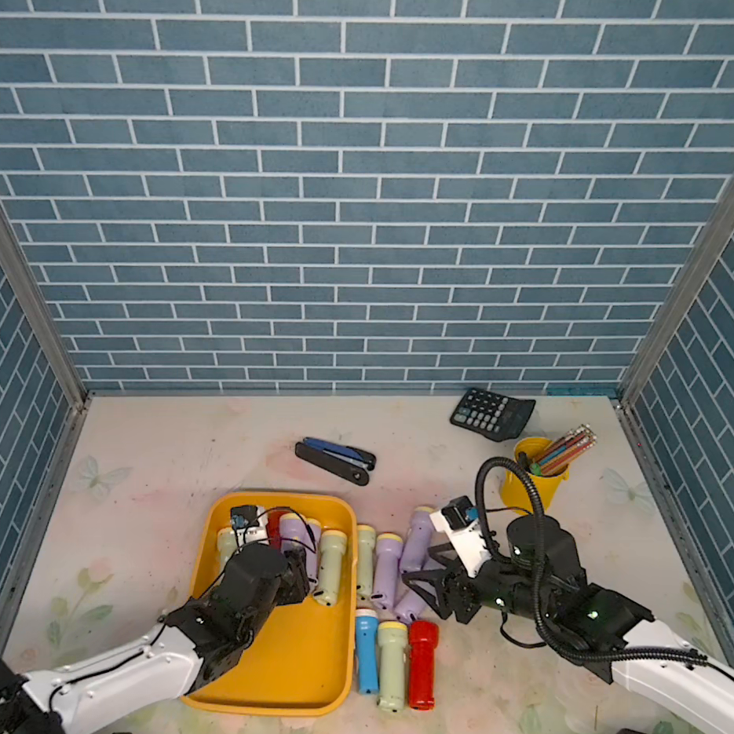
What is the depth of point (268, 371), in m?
1.245
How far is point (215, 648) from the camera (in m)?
0.618
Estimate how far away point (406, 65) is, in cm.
80.0
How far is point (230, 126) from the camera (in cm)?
86.4
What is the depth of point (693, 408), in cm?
106.6
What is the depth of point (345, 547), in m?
0.961
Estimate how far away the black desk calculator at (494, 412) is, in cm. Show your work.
Edges: (462, 400), (527, 425)
Real size ≈ 14.2 cm
Size in the image = √((527 - 462)² + (425 - 400)²) = 70 px
Focal length ≈ 580 px
Depth = focal length · real size / size in the image = 580 · 14.2 / 70 = 117.7 cm
